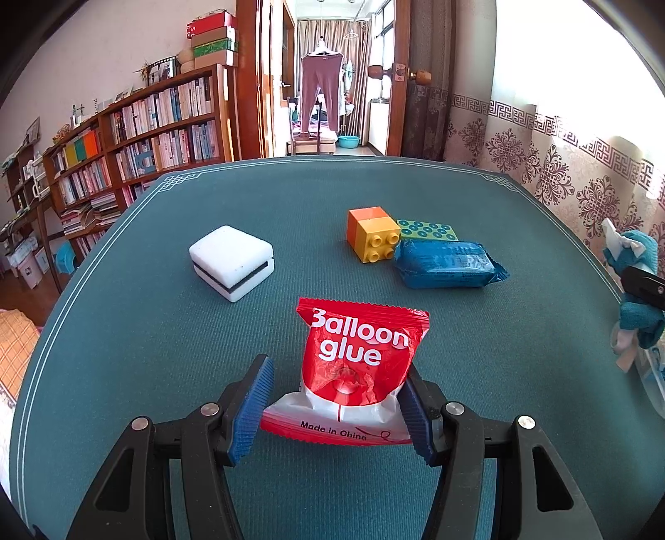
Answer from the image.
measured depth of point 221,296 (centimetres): 18.6
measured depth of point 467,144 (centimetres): 69.9
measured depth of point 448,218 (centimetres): 28.3
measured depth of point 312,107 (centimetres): 219.1
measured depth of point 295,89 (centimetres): 230.2
